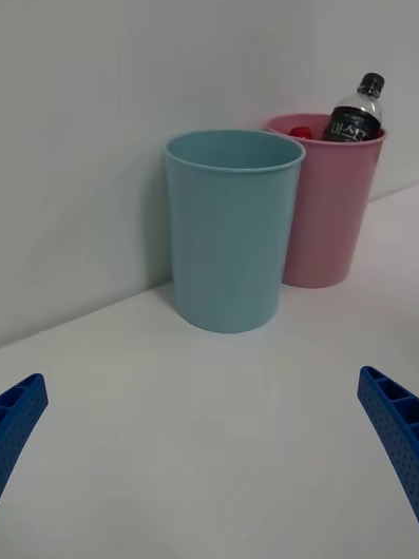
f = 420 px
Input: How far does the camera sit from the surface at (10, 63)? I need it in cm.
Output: roughly 38.6 cm
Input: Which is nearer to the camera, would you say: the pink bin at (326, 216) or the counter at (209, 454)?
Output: the counter
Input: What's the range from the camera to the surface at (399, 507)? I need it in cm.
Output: roughly 34.7 cm
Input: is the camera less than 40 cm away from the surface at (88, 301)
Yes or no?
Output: no
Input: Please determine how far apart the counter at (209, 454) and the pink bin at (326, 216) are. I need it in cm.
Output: roughly 33.6 cm
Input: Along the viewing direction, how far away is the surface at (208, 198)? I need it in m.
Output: roughly 0.436 m
